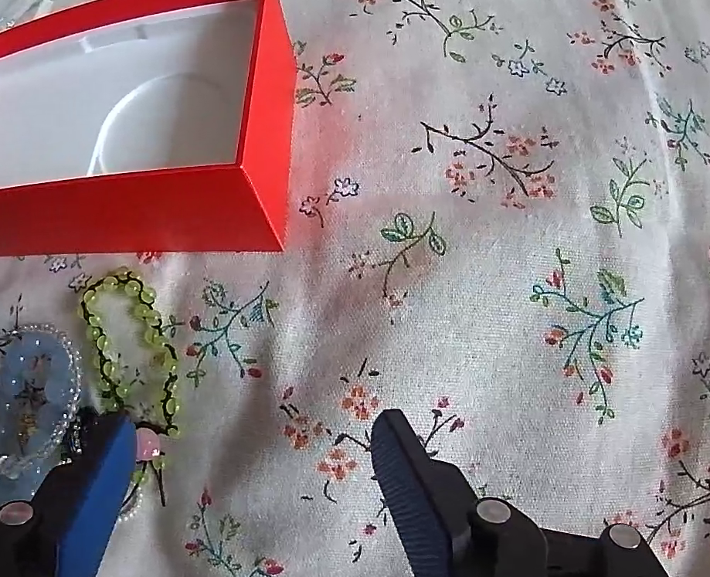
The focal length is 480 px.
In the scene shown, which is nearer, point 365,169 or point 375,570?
point 375,570

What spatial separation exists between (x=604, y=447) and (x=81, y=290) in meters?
0.200

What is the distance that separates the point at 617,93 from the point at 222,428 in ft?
0.687

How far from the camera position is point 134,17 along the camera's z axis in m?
0.158

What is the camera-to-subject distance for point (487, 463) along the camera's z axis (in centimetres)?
14.0

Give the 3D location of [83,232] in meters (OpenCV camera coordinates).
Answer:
(-0.097, -0.021, 0.151)

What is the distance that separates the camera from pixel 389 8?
19.5 cm

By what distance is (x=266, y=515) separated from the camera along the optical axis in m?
0.138

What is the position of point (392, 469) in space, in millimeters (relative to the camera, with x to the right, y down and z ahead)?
(10, 44, 111)

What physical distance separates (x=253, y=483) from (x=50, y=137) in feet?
0.497

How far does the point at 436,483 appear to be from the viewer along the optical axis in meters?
0.096

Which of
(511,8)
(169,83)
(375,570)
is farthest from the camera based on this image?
(511,8)

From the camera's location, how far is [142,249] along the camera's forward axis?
0.554 ft

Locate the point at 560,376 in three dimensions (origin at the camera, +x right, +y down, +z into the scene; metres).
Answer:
(0.069, 0.028, 0.145)

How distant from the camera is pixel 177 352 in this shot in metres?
0.157

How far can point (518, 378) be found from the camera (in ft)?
0.479

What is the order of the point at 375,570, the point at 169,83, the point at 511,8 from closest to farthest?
the point at 375,570, the point at 169,83, the point at 511,8

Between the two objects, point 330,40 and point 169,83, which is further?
point 330,40

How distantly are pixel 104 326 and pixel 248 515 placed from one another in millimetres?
88

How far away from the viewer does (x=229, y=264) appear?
6.63 inches

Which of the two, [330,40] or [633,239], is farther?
[330,40]

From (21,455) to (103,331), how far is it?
0.066 m

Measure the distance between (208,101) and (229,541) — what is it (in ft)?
0.491
